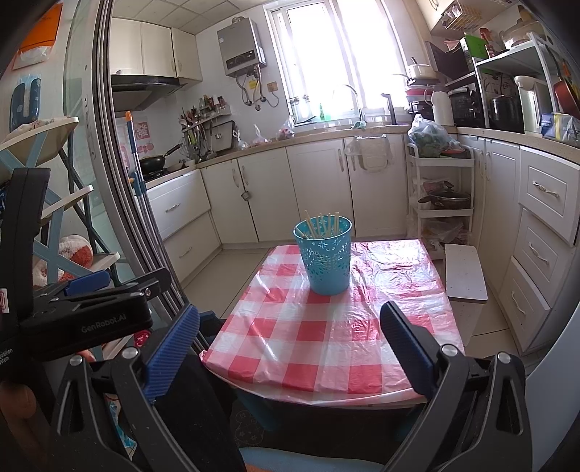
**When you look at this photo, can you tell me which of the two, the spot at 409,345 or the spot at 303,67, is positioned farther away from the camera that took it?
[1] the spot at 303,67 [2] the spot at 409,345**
1

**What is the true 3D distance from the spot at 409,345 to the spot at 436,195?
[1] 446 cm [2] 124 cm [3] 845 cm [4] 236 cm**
2

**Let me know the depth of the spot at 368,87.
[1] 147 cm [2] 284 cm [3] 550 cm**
1

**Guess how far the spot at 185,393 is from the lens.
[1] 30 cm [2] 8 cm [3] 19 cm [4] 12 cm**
1

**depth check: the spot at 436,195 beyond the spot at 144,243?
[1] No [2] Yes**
2

